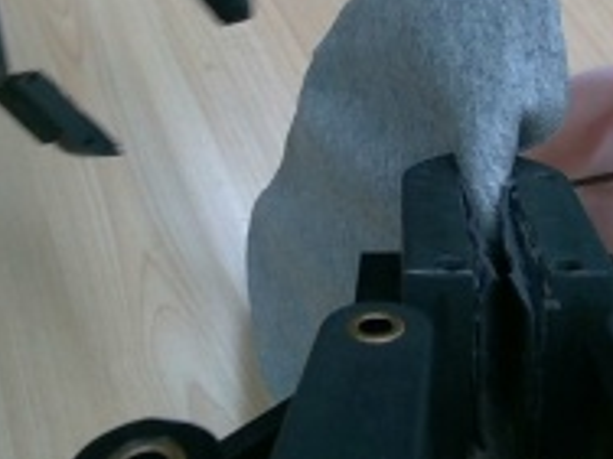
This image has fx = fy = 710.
Query: how much further is the point at x=480, y=27 than the point at x=451, y=359 from the cam
[inches] A rough figure will do.
Result: 1 in
Query: Please tell me whether the point at x=161, y=349 or the grey cloth at x=432, y=89 is farther from the camera.
Options: the point at x=161, y=349 | the grey cloth at x=432, y=89
Result: the point at x=161, y=349
Query: Depth reading at the point at x=122, y=128?
Options: 11 in | 17 in
Result: 17 in
Query: Guess how far the point at x=301, y=69 is from the lens.
Options: 18 in | 10 in
Result: 18 in
Query: which one closer to camera, the point at x=464, y=115 or the point at x=14, y=53?
Options: the point at x=14, y=53 | the point at x=464, y=115
Result: the point at x=464, y=115
Query: Measure how far the point at x=122, y=128 and the grey cloth at x=432, y=89 are from each other.
Options: 7 in | 13 in | 2 in | 4 in
Result: 13 in
